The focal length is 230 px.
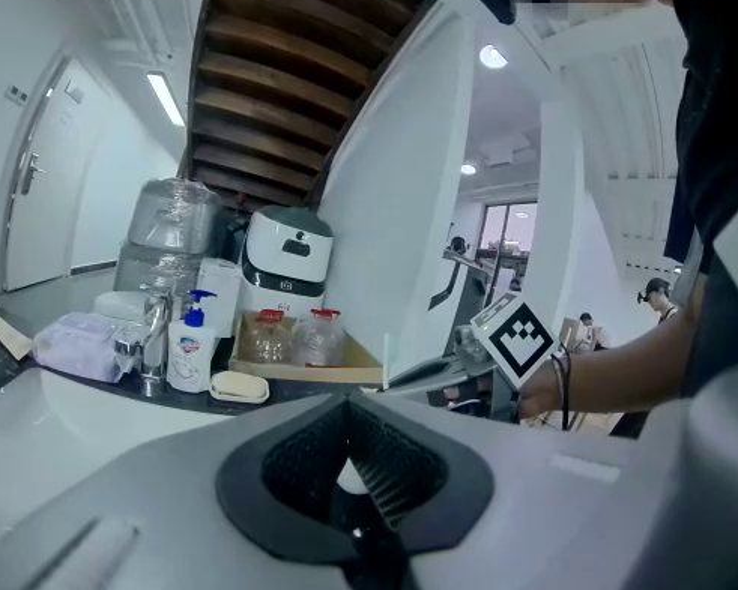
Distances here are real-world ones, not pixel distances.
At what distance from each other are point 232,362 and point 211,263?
540mm

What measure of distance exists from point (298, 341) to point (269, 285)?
14.99 inches

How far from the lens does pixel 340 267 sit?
4.874 ft

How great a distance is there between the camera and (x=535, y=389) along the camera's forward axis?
21.0 centimetres

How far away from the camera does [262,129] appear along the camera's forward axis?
1.518 m

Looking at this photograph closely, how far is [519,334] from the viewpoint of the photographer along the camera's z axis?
0.195 m

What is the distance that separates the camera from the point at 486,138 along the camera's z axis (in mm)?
4159

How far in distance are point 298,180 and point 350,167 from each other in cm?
62.0

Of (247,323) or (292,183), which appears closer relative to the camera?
(247,323)

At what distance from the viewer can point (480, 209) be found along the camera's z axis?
6.431m

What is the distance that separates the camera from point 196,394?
30.6 cm

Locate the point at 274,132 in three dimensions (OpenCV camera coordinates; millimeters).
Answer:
(-784, -1382, 1566)

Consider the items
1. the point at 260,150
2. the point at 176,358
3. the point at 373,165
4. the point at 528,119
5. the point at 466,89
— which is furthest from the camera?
the point at 528,119

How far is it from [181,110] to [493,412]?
387.7 cm

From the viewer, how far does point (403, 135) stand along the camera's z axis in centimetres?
109.4

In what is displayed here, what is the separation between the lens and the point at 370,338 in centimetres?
104.0

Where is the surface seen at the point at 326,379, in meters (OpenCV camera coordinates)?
(-0.142, 0.291, 0.747)

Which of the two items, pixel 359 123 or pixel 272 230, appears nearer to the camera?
pixel 272 230

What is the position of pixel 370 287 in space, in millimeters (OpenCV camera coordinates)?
(8, -37, 1118)

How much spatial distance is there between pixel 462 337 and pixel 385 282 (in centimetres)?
76.5

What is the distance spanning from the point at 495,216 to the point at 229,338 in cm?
734.6

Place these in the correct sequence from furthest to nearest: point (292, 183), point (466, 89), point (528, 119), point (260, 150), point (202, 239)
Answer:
1. point (528, 119)
2. point (292, 183)
3. point (260, 150)
4. point (202, 239)
5. point (466, 89)

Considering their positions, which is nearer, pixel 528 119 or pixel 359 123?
pixel 359 123
